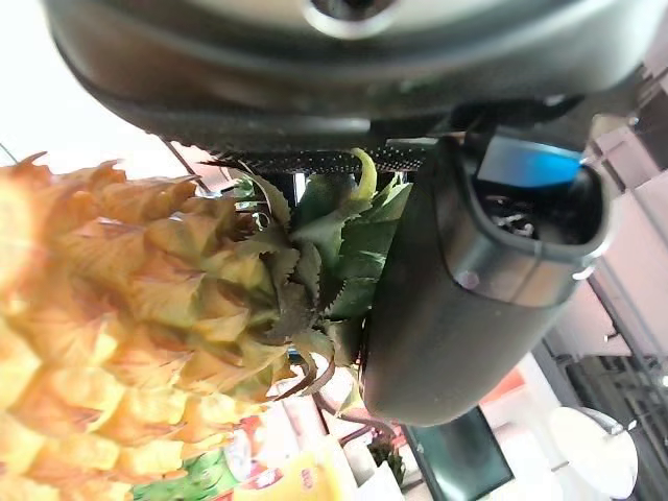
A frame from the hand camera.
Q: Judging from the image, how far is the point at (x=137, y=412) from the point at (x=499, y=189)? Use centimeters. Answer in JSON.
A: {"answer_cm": 9.8}
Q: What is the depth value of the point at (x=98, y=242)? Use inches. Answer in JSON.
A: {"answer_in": 3.1}
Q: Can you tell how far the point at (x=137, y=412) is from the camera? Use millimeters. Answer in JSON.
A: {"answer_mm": 81}
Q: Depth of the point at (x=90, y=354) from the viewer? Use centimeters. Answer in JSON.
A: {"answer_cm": 7.2}
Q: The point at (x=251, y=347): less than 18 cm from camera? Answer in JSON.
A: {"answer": true}
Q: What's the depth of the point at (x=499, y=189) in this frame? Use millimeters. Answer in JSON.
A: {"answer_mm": 56}
